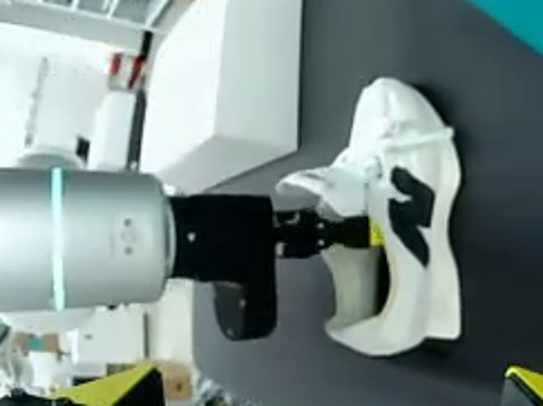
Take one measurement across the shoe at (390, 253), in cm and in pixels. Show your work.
Actual span: about 23.1 cm
Opposite edges: (354, 118), (415, 344)
Apparent span = sqrt((415 - 354)^2 + (344 - 118)^2) = 234 px
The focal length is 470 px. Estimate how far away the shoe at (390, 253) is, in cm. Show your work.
Distance from the camera = focal length * actual span / apparent span = 470 * 23.1 / 234 = 46.4 cm
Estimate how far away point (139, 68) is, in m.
4.832
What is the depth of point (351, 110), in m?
0.613
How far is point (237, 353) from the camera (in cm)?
79.1
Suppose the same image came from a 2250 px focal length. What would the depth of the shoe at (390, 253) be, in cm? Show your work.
Distance from the camera = focal length * actual span / apparent span = 2250 * 23.1 / 234 = 222.1 cm
